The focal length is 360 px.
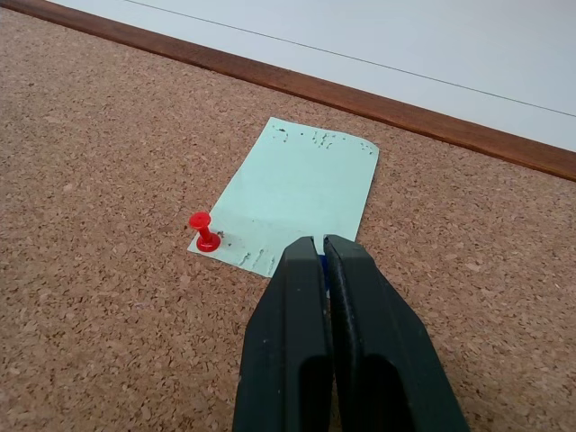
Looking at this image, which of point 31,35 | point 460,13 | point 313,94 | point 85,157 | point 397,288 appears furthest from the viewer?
point 460,13

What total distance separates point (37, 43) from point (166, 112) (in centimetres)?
10.6

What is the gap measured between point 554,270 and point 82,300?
0.149 m

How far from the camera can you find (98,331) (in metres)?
0.097

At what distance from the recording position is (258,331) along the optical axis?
0.065 m

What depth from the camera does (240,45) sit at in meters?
0.228

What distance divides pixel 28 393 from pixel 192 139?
0.103 meters

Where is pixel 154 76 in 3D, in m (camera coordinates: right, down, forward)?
(-0.064, -0.072, 0.181)

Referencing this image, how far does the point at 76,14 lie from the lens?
0.720ft

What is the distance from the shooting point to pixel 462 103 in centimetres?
19.8

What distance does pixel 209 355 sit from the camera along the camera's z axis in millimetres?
93

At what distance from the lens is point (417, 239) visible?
0.121 metres

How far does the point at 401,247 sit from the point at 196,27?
21.3 centimetres

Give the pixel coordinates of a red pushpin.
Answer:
(206, 233)

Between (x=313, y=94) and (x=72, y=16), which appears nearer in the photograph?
(x=313, y=94)

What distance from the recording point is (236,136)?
0.501 feet

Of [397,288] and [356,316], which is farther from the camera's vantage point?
[397,288]

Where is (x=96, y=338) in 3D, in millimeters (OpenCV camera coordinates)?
(-49, 33, 95)
